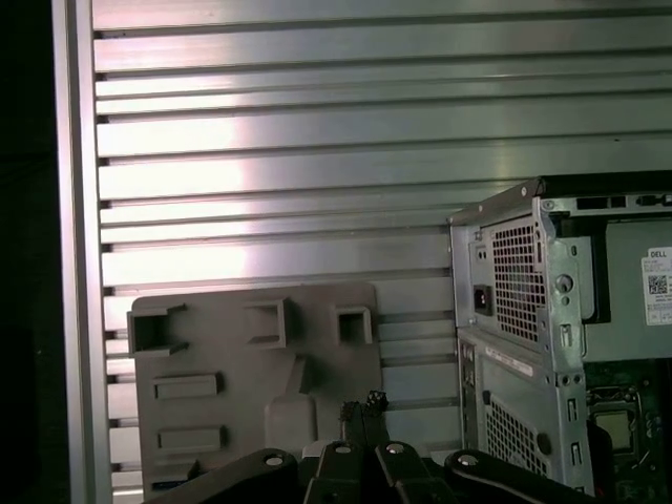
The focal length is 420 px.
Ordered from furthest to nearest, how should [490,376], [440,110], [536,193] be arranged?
1. [440,110]
2. [490,376]
3. [536,193]

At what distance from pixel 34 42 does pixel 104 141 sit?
1.164 meters

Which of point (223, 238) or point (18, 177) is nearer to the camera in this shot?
point (223, 238)

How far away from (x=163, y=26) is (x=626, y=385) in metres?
0.536

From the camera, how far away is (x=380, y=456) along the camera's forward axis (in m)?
0.110

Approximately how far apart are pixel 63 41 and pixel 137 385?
12.79 inches

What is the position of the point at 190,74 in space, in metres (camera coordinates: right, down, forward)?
(-0.136, -0.170, 0.385)

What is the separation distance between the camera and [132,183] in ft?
1.250

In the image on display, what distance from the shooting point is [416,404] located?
37.9 cm

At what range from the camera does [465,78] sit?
1.280 ft

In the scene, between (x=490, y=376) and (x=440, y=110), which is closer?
(x=490, y=376)

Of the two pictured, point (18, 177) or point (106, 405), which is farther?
point (18, 177)

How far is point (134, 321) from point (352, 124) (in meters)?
0.256

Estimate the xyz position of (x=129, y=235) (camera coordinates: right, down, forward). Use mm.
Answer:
(-190, -19, 380)

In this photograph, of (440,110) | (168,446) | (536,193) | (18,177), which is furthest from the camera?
(18,177)

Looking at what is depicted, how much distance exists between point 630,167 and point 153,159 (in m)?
0.449

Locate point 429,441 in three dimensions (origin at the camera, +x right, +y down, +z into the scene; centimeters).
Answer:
(8.6, 16.9, 37.8)

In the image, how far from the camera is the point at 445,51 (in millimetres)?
389

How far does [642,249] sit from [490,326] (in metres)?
0.128

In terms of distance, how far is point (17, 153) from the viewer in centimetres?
118.5

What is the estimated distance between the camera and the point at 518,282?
0.278m

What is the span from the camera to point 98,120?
0.383 metres

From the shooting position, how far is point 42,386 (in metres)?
1.178
